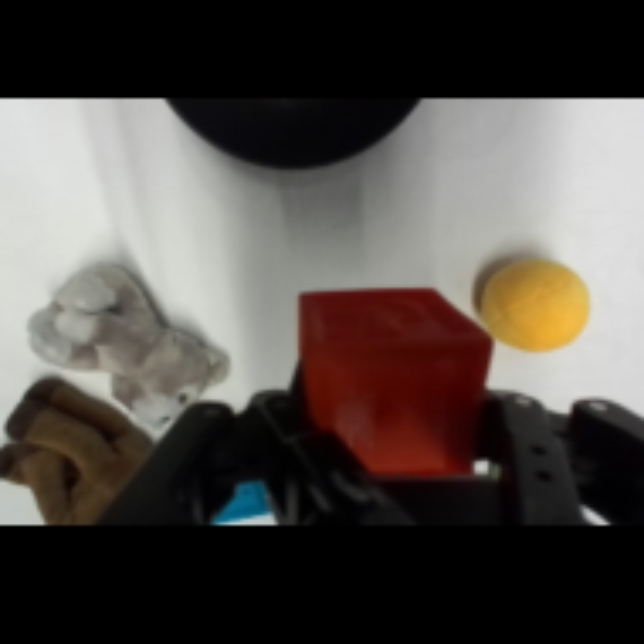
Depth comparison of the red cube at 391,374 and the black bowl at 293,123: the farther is the black bowl.
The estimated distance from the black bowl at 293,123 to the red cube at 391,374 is 23 cm.
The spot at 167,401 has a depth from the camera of 30 cm.
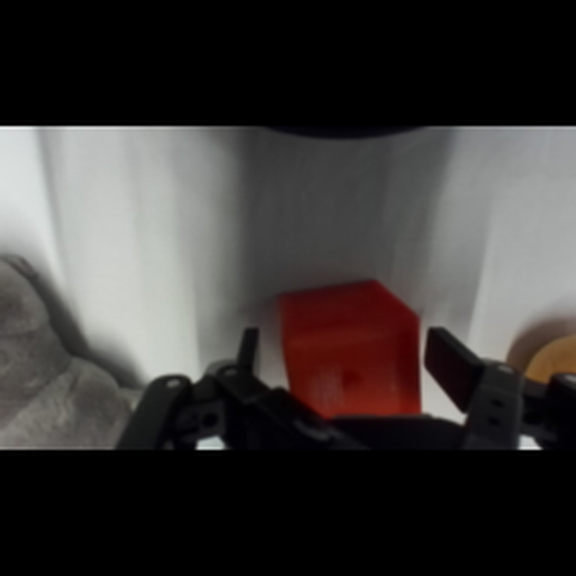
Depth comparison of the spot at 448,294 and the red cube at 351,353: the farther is the spot at 448,294.
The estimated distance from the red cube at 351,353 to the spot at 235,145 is 11 cm.
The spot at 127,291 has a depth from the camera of 17 cm.
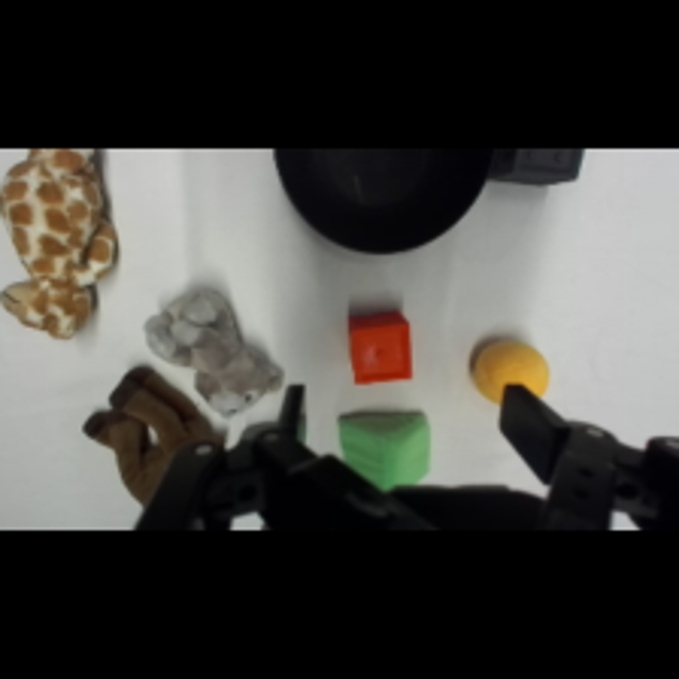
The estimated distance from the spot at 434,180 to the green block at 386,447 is 27 cm.
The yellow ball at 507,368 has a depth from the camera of 36 cm.
